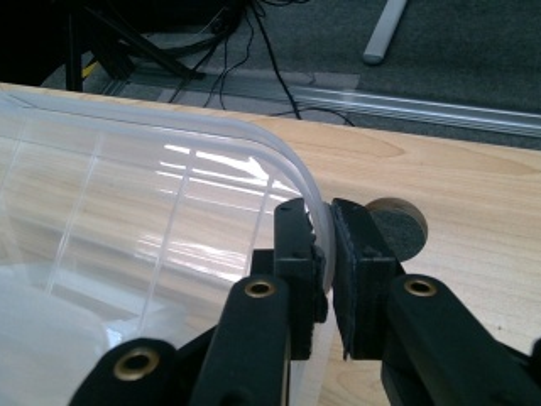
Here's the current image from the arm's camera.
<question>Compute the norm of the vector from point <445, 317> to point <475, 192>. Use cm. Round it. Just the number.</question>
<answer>22</answer>
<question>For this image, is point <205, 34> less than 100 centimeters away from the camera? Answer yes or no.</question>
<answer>No</answer>
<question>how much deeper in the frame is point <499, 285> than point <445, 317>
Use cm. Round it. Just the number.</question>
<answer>15</answer>
